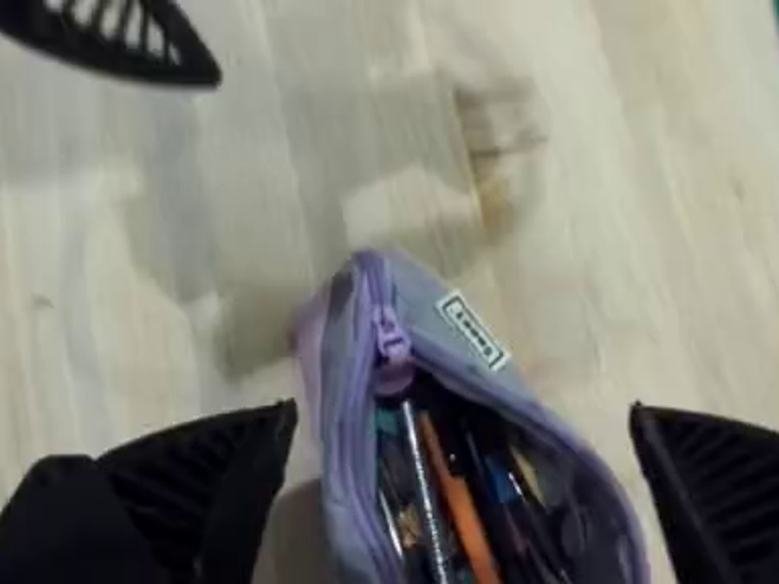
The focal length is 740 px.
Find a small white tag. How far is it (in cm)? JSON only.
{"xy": [455, 311], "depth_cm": 32.7}
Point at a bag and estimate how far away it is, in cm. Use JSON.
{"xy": [388, 325], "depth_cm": 28.3}
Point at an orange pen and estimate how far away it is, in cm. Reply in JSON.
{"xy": [463, 514], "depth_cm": 32.8}
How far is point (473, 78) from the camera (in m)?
0.407
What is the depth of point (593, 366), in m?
0.386
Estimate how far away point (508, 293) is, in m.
0.388
